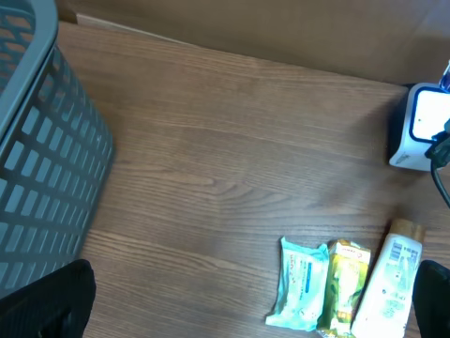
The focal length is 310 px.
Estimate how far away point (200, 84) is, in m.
0.570
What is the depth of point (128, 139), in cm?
53.6
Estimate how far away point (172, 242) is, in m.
0.484
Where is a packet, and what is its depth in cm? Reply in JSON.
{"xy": [305, 261], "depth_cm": 44.7}
